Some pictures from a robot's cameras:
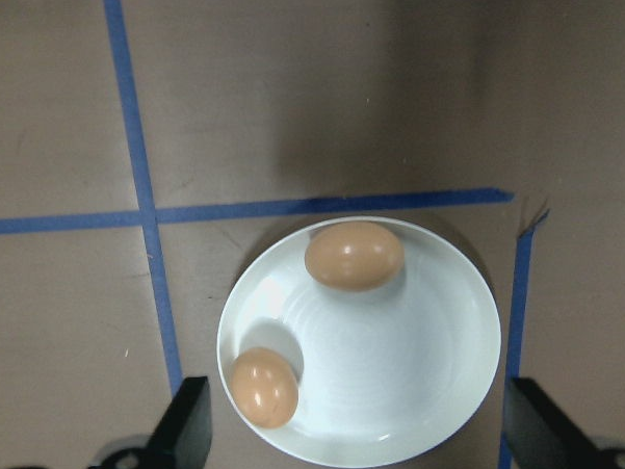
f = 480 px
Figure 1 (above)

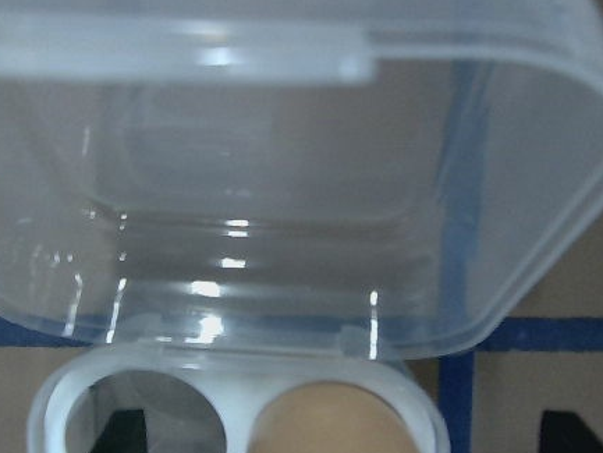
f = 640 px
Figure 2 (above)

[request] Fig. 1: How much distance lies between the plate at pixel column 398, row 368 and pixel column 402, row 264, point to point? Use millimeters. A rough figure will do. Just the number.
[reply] 84
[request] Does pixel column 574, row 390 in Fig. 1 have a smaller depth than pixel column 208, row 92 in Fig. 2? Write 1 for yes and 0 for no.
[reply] 0
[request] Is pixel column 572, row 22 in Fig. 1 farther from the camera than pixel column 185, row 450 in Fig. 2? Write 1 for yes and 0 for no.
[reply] 1
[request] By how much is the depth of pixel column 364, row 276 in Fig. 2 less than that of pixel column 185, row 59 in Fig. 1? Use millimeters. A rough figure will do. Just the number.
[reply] 102
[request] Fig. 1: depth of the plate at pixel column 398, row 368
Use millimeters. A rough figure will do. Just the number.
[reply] 336
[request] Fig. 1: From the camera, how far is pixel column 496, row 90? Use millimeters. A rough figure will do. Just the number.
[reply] 285
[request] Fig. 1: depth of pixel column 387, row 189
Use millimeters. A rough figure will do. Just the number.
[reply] 303
